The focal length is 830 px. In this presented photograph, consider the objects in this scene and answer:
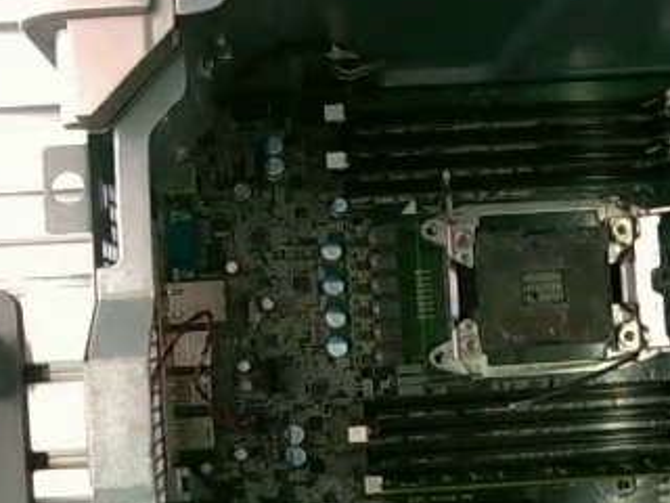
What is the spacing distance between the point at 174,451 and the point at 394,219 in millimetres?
136

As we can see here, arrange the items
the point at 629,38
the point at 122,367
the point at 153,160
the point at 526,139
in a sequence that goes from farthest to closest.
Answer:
the point at 526,139 → the point at 629,38 → the point at 153,160 → the point at 122,367

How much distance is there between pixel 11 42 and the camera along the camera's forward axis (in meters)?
0.384

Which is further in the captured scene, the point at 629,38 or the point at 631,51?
the point at 631,51

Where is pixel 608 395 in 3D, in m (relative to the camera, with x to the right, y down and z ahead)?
(0.119, 0.063, 0.364)

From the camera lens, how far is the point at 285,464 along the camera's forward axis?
1.158ft

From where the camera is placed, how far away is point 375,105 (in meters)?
0.367

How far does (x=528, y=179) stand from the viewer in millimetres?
371

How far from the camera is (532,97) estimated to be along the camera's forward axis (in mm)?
376

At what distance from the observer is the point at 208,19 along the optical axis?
227 mm

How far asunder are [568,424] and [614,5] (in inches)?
6.85

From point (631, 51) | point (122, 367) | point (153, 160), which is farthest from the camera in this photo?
point (631, 51)

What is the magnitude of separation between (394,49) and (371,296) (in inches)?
4.09

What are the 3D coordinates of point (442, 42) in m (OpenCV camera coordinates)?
(0.040, -0.078, 0.321)

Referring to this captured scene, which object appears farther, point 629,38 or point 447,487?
point 447,487

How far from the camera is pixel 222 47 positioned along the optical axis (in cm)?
30.1

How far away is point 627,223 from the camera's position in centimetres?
36.8

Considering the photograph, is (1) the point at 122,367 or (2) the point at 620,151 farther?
(2) the point at 620,151

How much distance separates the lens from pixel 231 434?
35.0cm

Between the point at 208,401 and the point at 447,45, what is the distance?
170 mm

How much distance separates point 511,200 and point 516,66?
5.7 cm

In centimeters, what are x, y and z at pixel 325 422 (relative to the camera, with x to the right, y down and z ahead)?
(-0.4, 7.4, 35.6)

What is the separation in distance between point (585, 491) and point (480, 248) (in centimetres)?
11.6
